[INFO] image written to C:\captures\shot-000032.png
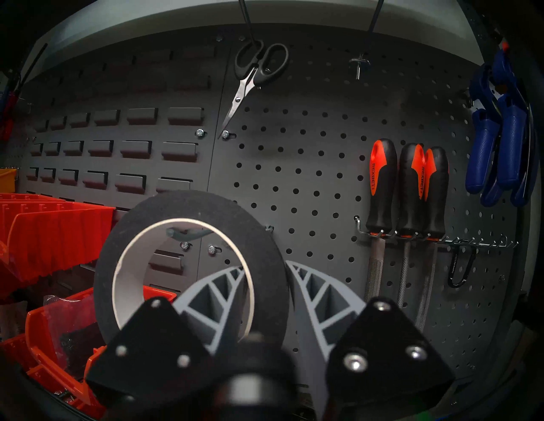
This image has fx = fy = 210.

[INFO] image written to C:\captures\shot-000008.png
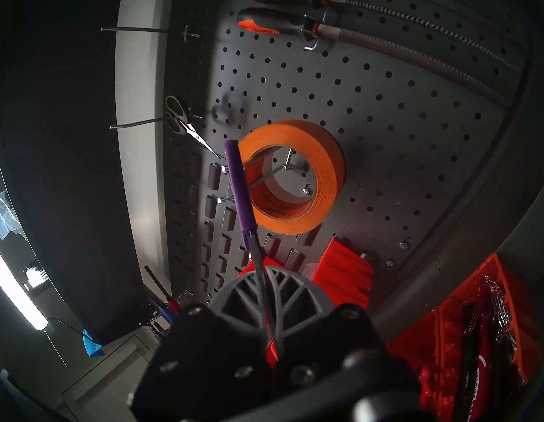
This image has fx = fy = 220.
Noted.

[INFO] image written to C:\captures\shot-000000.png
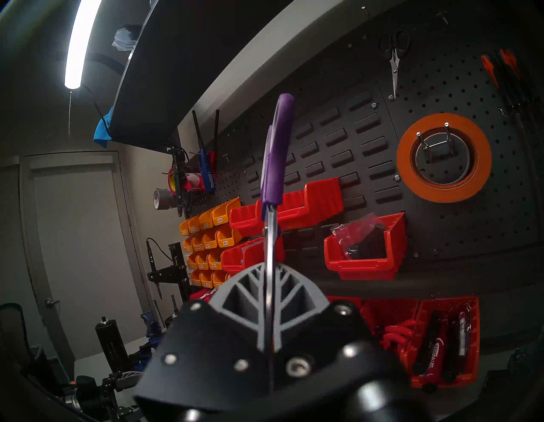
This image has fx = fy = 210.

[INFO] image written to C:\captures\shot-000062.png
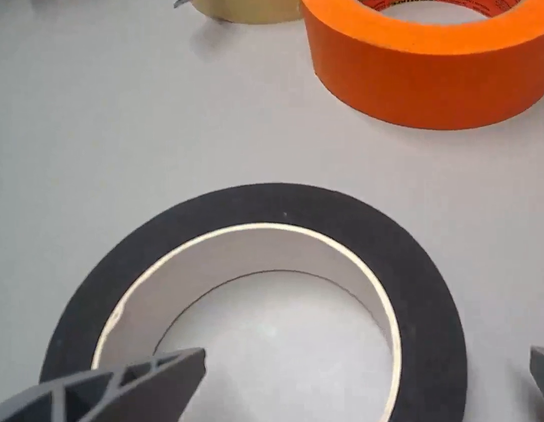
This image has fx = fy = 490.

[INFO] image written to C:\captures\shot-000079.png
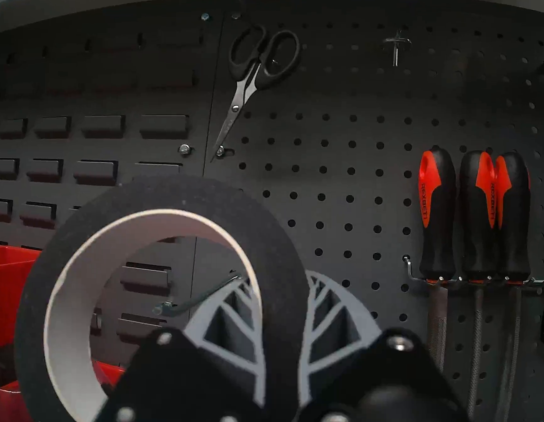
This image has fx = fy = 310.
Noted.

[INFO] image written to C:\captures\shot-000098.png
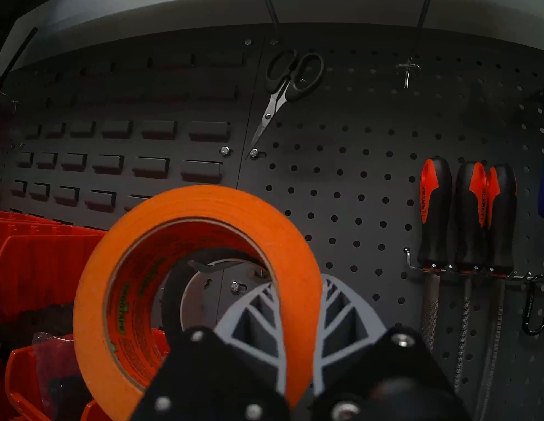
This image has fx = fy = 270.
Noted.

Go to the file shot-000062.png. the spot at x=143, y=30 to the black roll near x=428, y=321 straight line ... 23.2 cm
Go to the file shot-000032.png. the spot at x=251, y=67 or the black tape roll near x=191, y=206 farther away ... the spot at x=251, y=67
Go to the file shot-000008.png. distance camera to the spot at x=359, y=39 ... 18.7 cm
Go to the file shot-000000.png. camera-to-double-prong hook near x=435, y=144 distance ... 31.1 cm
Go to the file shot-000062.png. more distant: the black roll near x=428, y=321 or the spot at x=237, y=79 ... the spot at x=237, y=79
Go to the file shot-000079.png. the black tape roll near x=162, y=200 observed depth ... 11.5 cm
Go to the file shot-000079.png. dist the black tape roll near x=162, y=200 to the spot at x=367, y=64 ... 25.3 cm
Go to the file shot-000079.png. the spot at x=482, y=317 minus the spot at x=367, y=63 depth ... -3.9 cm
